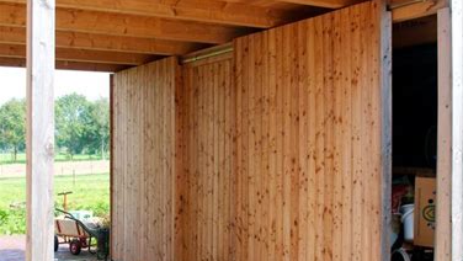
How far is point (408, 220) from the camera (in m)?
4.922
